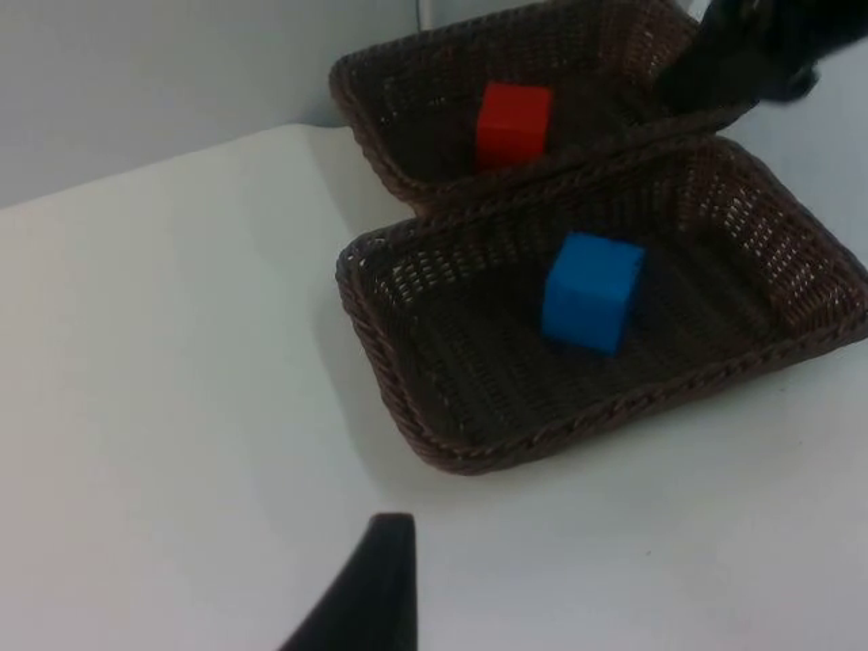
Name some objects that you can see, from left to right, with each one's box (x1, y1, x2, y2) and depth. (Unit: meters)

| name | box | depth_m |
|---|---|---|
| brown wicker basket | [331, 0, 749, 214] | 0.687 |
| brown wicker basket | [338, 137, 868, 475] | 0.561 |
| red cube | [476, 83, 552, 171] | 0.598 |
| blue cube | [542, 233, 644, 355] | 0.499 |

